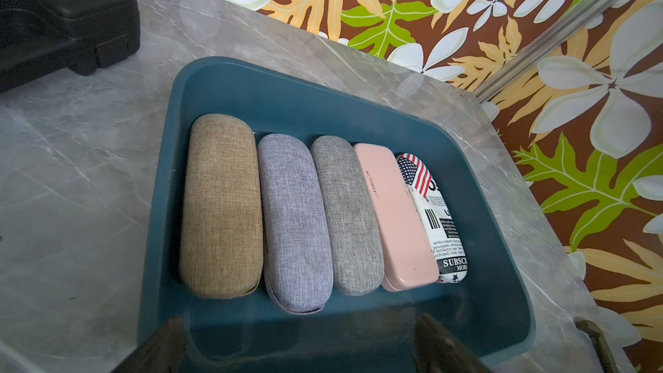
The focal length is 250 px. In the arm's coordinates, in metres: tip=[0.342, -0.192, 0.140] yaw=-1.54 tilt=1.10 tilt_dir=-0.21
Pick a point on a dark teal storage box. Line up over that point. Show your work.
Dark teal storage box: pixel (269, 362)
Spot straight below the gripper: (227, 347)
Gap right in the image ≈ 0.033 m
Gap up in the image ≈ -0.008 m
Image right, in the arm's axes = (cos(yaw), sin(yaw)) = (cos(-1.54), sin(-1.54)) = (0.031, -1.000)
Image up, in the arm's axes = (-sin(yaw), cos(yaw)) = (1.000, 0.031)
Move = gap right * image right + gap up * image up = 0.033 * (0.031, -1.000) + (-0.008) * (1.000, 0.031) = (-0.007, -0.033) m
New position = tip + move = (0.342, -0.192) + (-0.007, -0.033) = (0.335, -0.225) m
Distance to move = sqrt((-0.007)^2 + (-0.033)^2) = 0.034 m
Lined up before the move (within 0.02 m)? 0.034 >= 0.02, so no
